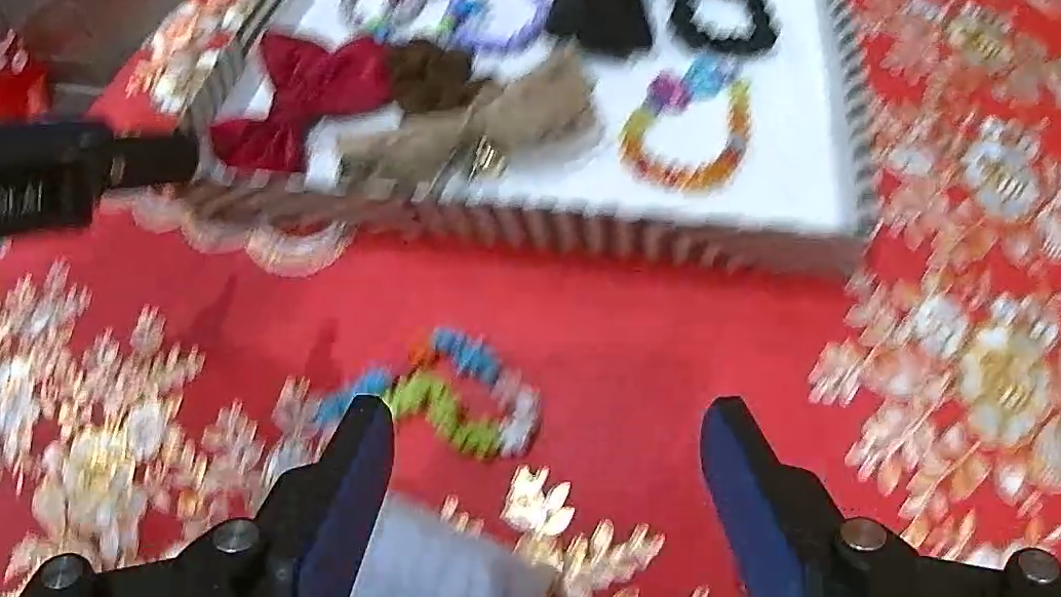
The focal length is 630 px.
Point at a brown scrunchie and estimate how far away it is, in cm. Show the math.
Pixel: (431, 79)
Opposite edges: (391, 82), (471, 68)
Span in pixels = √((471 - 391)² + (82 - 68)²) = 81 px
Physical span ≈ 4.0 cm
Depth = focal length × physical span / span in pixels = 630 × 4.0 / 81 = 31.1 cm
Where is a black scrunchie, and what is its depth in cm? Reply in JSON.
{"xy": [596, 10], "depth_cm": 29.8}
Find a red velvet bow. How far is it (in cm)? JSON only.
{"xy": [317, 84], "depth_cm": 30.7}
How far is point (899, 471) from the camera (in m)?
0.192
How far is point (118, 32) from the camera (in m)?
1.396
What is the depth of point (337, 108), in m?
0.306
